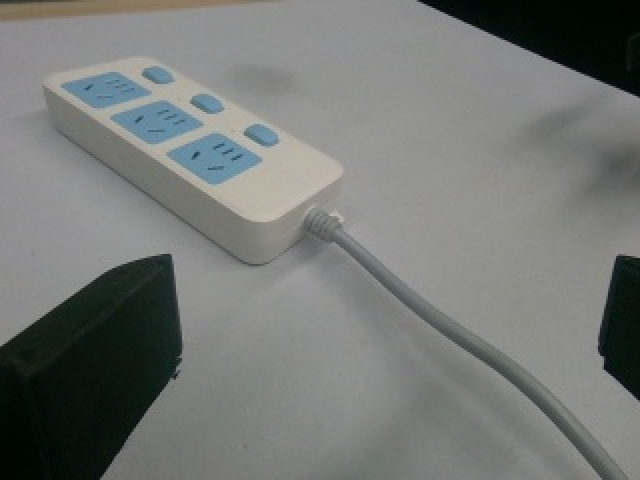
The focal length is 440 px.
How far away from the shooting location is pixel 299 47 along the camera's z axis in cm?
41.6

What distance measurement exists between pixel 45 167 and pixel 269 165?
12.0 cm

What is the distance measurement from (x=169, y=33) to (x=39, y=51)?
0.104 metres

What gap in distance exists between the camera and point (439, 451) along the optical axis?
157 millimetres

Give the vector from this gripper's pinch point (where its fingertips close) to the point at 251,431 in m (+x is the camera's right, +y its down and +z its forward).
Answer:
(-0.042, 0.060, 0.042)

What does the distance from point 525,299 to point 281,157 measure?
14.9cm

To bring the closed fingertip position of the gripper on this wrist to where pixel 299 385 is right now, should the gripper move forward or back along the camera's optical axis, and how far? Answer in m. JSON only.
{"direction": "forward", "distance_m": 0.057}

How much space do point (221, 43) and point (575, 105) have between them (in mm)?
358

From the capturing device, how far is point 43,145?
9.89 inches

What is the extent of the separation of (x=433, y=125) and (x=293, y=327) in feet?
0.756

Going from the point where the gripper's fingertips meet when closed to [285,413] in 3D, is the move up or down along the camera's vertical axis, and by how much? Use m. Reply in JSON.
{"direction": "down", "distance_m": 0.056}

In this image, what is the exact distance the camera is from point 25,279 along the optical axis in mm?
186

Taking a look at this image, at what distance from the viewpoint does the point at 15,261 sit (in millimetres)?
192

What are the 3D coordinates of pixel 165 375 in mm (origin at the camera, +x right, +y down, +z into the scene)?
(-29, 25, 83)

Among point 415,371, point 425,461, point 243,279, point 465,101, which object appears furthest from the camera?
point 465,101

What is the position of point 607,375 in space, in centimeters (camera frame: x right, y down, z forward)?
(13.5, 6.3, 19.3)

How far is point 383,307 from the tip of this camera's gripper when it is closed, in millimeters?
95

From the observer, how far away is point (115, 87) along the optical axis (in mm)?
251

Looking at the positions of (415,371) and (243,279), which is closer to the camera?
(415,371)

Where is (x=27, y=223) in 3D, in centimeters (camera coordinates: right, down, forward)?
(-13.4, -0.8, 20.8)

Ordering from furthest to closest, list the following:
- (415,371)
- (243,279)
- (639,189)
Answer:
(639,189) → (243,279) → (415,371)

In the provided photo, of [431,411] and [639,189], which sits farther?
[639,189]

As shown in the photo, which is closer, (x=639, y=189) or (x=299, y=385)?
(x=299, y=385)

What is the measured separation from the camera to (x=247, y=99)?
32.8 centimetres

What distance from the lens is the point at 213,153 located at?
22.2cm

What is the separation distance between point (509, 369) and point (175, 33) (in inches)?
15.12

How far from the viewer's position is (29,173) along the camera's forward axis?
233 mm
